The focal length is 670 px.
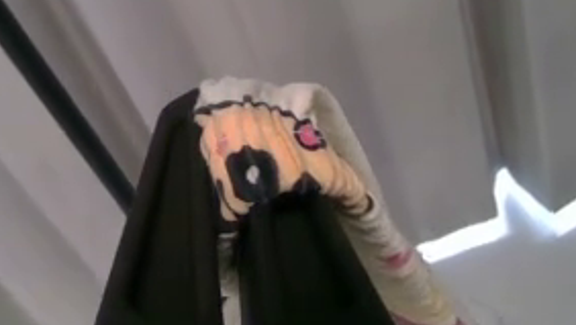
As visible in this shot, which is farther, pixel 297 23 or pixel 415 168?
pixel 415 168

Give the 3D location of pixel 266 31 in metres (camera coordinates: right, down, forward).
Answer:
(-0.036, -0.202, 1.041)

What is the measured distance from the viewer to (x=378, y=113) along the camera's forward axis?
3.952 ft

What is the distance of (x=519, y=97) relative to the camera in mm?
1240

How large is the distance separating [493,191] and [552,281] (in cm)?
18.8

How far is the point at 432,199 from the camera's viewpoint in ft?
4.53

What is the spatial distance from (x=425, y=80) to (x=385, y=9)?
168 mm

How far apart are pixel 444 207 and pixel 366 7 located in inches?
20.10

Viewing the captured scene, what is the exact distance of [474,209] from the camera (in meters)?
1.41

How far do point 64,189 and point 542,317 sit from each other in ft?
2.85

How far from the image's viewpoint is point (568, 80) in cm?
122.2

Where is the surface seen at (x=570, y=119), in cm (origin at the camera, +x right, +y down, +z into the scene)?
(48.0, -7.7, 127.9)

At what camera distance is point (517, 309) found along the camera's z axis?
130.8 centimetres

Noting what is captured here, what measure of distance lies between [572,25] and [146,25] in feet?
2.21

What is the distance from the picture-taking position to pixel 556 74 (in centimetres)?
120.9

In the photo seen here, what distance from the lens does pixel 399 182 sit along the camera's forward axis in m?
1.33

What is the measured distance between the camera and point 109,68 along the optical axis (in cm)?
103.3

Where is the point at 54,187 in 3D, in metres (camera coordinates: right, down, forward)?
(-0.420, 0.046, 1.155)

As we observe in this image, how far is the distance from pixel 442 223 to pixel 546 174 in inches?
8.24
